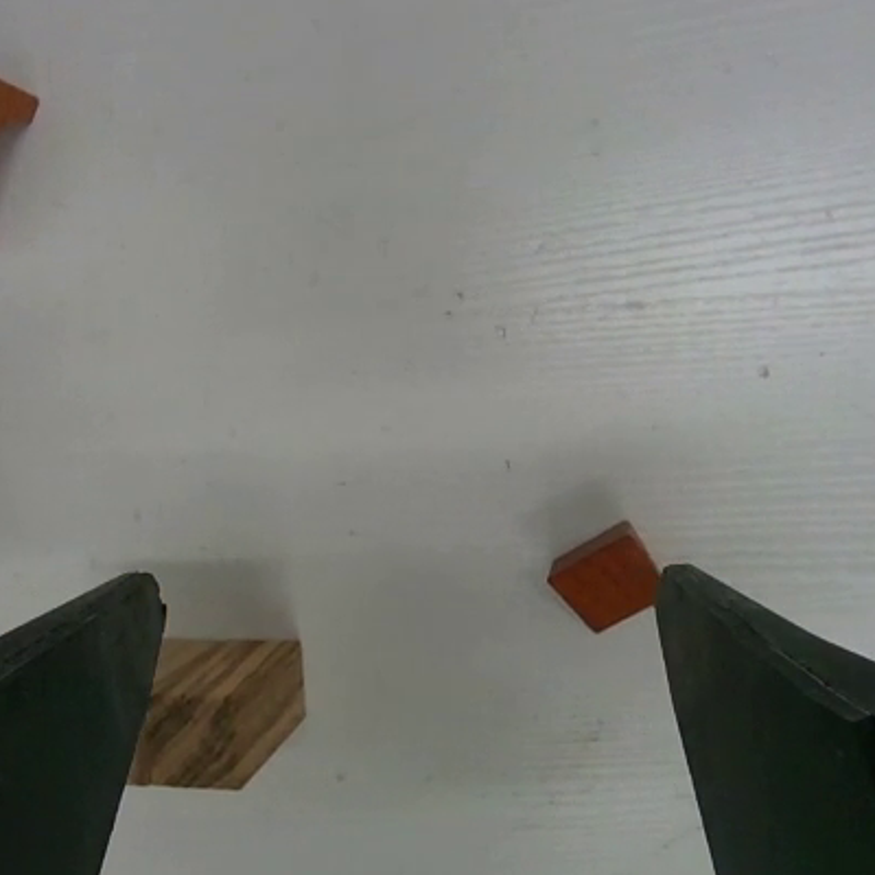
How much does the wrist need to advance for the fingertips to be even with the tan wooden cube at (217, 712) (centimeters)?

About 3.0 cm.

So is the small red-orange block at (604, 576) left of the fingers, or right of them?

Easy: right.

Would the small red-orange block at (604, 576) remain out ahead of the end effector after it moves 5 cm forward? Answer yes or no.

Yes.

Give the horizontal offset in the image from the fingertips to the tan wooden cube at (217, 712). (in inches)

That's 2.4 in to the left.

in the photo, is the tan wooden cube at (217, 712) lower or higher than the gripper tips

In the photo, the tan wooden cube at (217, 712) appears lower than the gripper tips.

